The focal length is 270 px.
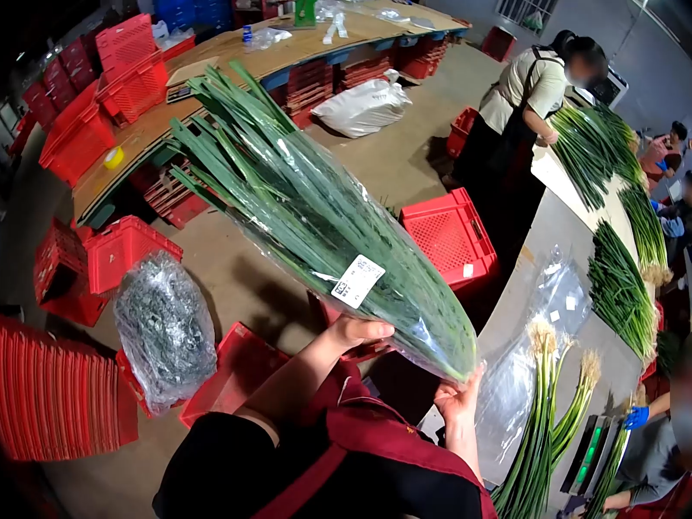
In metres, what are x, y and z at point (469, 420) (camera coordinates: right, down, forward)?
(0.206, 0.278, 0.359)

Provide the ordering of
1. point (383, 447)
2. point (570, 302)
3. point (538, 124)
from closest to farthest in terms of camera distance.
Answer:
point (383, 447), point (570, 302), point (538, 124)

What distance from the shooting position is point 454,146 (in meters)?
1.989

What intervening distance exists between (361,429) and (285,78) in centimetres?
157.4

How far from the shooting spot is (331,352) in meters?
0.339

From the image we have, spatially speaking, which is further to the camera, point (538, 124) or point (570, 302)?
point (538, 124)

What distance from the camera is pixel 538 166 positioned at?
988 mm

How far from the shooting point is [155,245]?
3.944 feet

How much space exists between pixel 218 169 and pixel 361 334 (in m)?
0.221

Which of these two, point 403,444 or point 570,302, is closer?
point 403,444

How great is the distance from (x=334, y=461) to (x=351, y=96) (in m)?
2.218

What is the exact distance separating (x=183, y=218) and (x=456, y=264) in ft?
5.652

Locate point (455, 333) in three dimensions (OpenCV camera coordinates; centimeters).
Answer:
(14.3, 9.7, 31.9)

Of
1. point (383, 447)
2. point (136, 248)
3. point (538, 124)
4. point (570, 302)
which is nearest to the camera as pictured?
point (383, 447)

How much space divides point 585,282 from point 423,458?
1093 millimetres

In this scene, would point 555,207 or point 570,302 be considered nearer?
point 570,302

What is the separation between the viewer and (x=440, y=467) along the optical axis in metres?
0.205

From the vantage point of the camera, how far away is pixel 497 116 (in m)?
1.003

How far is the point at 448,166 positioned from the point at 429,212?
1084 millimetres

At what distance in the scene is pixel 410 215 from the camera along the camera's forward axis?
3.715 ft

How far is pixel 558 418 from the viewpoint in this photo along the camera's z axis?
23.89 inches

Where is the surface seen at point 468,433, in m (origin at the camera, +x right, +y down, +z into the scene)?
(0.206, 0.301, 0.350)

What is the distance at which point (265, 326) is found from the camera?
1.475m
